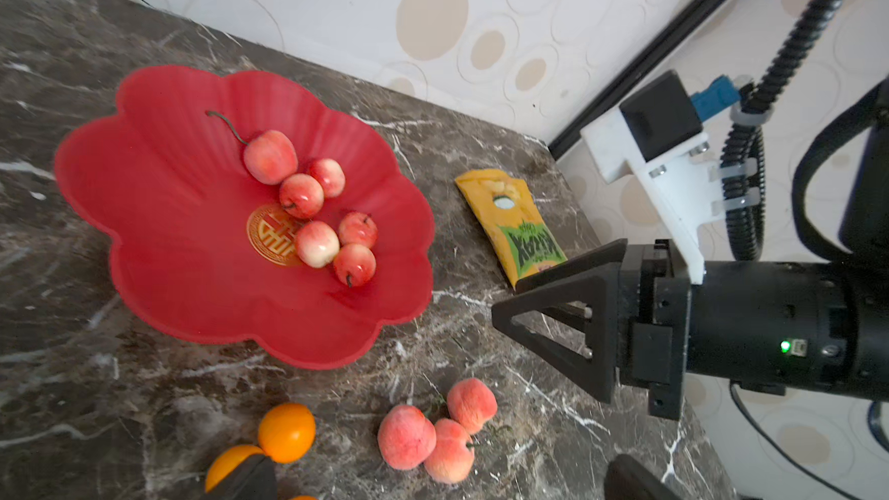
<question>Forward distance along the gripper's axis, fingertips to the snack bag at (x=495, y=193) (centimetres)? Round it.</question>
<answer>~43 centimetres.</answer>
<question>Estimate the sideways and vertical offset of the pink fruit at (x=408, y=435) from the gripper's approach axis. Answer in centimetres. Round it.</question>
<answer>Left by 2 centimetres, down by 11 centimetres.</answer>
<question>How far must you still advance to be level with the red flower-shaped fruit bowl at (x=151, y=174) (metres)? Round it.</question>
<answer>~0.18 metres.</answer>
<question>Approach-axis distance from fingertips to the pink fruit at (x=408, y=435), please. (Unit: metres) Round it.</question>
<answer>~0.11 metres.</answer>
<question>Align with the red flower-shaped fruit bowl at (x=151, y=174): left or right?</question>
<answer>Left.</answer>
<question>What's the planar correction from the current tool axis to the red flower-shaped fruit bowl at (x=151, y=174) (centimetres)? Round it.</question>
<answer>Left by 20 centimetres, up by 4 centimetres.</answer>
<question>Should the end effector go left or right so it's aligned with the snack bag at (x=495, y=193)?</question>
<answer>Right.</answer>
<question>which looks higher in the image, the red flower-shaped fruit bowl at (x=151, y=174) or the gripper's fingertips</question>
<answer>The red flower-shaped fruit bowl at (x=151, y=174).</answer>
